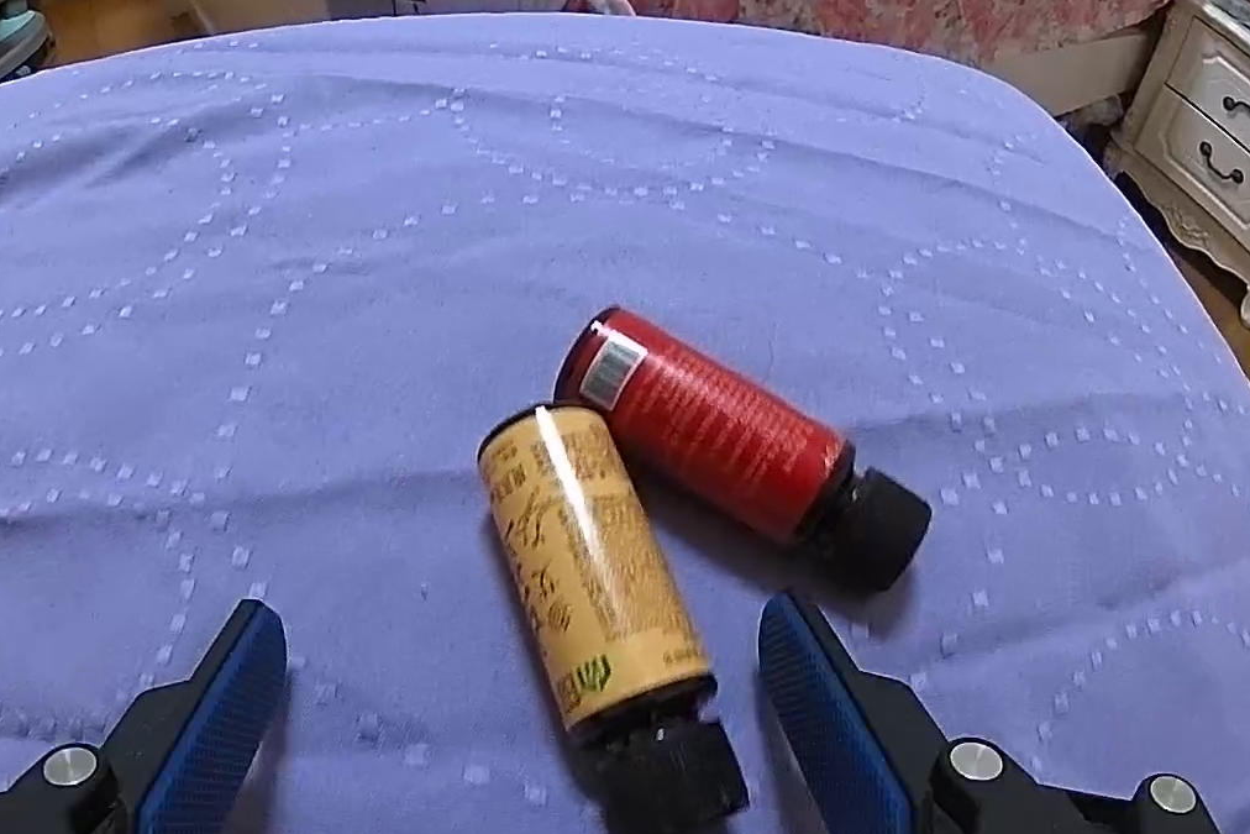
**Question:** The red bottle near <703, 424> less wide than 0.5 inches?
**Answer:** no

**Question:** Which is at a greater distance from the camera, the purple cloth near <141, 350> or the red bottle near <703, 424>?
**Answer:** It's the purple cloth.

